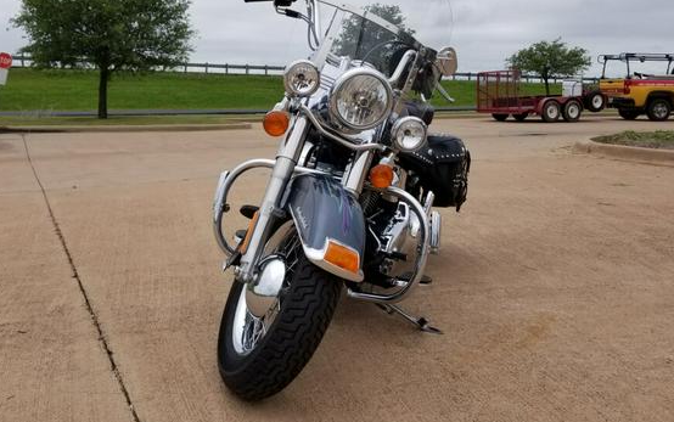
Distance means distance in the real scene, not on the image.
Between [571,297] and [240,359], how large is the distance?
216 centimetres

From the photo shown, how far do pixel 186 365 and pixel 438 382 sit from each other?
1.08 meters

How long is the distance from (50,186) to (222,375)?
5601mm

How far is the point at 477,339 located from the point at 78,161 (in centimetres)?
816

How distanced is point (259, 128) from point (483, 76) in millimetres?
6724

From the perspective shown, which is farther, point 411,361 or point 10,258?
point 10,258

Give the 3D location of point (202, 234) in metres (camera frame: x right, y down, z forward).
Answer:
(-1.02, 0.17, 5.56)

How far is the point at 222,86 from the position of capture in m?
40.1

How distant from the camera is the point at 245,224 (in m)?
5.88

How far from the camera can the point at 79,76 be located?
4071 centimetres

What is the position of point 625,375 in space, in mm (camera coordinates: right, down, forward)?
(1221, 694, 3135)

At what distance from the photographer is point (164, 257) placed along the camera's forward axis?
4889 millimetres

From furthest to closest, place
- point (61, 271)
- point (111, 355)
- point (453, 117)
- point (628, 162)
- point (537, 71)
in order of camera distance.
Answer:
point (537, 71)
point (453, 117)
point (628, 162)
point (61, 271)
point (111, 355)

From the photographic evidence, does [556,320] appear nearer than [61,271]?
Yes

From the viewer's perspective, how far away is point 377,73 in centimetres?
294

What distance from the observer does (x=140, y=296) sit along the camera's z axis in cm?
407

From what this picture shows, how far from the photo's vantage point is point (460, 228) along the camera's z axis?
5.83 metres

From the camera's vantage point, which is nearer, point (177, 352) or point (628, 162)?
point (177, 352)

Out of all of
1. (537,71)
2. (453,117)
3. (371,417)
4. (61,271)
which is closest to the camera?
(371,417)

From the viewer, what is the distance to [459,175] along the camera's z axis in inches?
169

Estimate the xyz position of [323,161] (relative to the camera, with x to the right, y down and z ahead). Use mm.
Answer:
(-62, -222, 3280)

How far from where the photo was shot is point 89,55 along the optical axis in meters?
21.8

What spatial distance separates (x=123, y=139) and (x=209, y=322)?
1163 cm
